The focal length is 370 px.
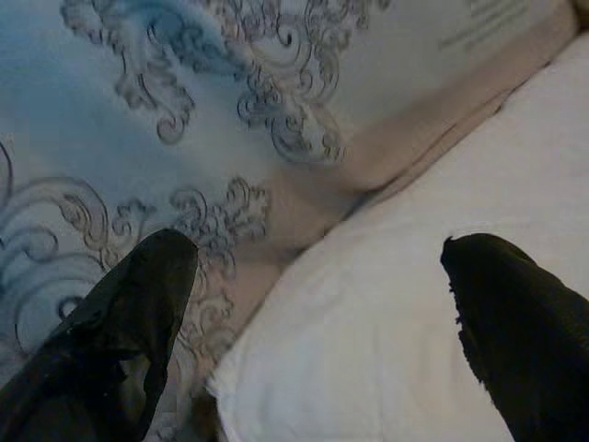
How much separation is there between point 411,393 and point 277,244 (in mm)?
171

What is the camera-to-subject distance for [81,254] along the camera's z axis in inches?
9.62

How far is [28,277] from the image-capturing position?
0.747 ft

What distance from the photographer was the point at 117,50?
241 millimetres

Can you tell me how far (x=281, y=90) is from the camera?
326 millimetres

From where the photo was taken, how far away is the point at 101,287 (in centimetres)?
7.1

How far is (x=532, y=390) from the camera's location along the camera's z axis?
0.225 ft

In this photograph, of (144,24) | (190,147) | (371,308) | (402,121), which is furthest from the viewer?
(402,121)

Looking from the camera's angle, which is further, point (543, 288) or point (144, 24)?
point (144, 24)

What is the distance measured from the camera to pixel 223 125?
301 mm

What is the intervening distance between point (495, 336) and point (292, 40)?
0.322 metres

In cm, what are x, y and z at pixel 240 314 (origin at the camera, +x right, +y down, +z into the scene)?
(-4.7, 8.5, 33.2)

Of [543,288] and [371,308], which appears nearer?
[543,288]

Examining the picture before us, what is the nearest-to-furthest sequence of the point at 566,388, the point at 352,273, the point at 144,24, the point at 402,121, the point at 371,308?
1. the point at 566,388
2. the point at 144,24
3. the point at 371,308
4. the point at 352,273
5. the point at 402,121

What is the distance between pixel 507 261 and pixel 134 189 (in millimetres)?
245

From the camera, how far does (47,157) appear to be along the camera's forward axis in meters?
0.225

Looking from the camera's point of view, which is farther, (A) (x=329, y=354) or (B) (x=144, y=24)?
(A) (x=329, y=354)

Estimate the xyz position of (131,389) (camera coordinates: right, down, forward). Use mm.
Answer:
(-28, 29, 64)

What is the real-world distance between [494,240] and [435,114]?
0.508 m

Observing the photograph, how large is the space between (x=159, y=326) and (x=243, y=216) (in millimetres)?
258

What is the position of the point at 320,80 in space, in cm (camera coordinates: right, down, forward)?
(2.7, -13.8, 37.2)

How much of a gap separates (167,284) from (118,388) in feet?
0.081

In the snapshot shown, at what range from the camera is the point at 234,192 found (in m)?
0.321
